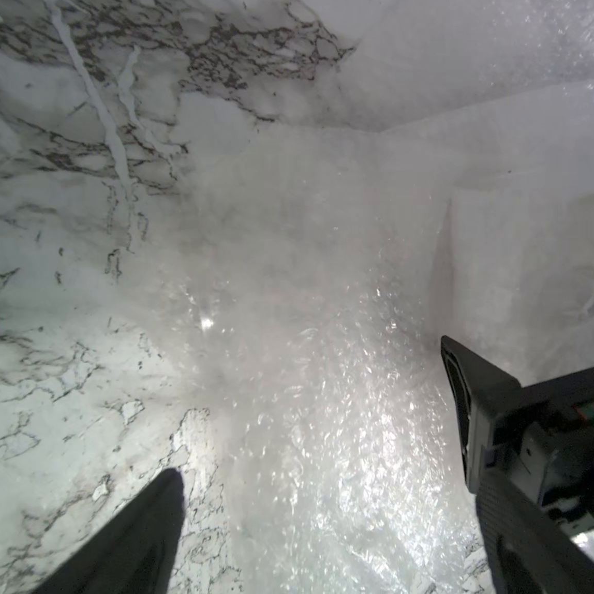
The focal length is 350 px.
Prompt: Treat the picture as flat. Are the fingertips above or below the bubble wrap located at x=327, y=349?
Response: below

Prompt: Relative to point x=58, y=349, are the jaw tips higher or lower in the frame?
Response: lower

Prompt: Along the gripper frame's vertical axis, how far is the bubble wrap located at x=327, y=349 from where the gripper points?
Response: 1.1 in down

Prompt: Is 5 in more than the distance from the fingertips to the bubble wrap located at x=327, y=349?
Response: yes

